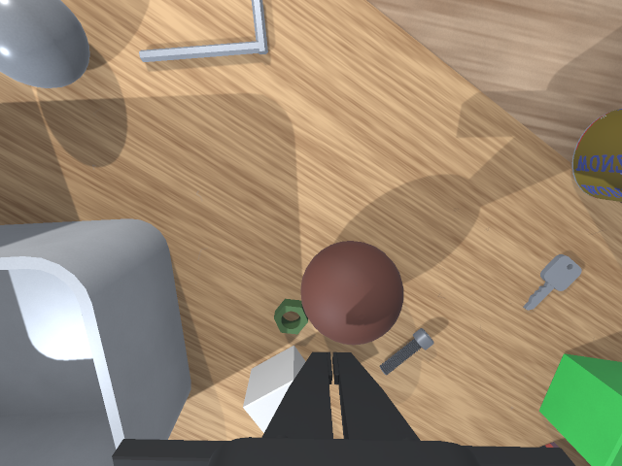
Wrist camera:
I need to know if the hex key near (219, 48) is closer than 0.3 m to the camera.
yes
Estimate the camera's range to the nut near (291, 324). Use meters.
around 0.199 m
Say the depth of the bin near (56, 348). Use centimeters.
around 19.8 cm
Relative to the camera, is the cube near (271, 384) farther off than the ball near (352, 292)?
yes
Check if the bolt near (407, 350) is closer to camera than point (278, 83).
no
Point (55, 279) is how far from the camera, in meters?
around 0.187 m
